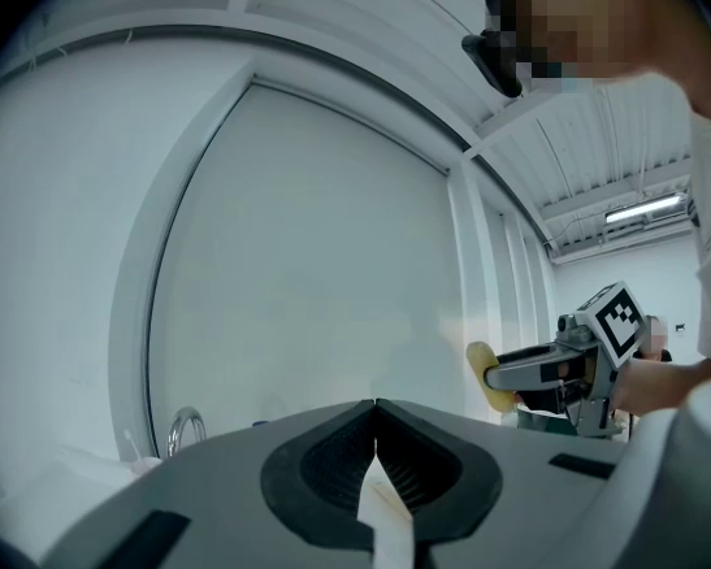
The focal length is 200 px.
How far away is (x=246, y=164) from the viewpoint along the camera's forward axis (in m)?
0.738

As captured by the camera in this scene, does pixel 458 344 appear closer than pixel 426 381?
No

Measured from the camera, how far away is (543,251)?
2.437 meters

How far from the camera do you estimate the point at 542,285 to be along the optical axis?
6.559 ft

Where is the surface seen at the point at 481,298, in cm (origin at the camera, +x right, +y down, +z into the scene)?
(80.7, 7.8, 111.2)

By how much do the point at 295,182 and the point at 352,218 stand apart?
31.1cm

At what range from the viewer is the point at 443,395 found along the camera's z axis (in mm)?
956

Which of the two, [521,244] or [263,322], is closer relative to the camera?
[263,322]

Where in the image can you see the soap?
(480, 370)

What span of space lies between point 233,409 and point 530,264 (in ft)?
11.089

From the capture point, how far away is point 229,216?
66.9 centimetres

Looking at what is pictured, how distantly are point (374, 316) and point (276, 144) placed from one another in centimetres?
94.8

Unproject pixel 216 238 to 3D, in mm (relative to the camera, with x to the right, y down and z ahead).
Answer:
(-501, -172, 632)

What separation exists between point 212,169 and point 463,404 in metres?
1.830

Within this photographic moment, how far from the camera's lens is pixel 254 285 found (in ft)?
2.170

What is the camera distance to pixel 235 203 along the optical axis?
2.261 feet

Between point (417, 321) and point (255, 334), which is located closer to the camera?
point (255, 334)

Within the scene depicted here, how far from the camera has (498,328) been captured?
43.06 inches
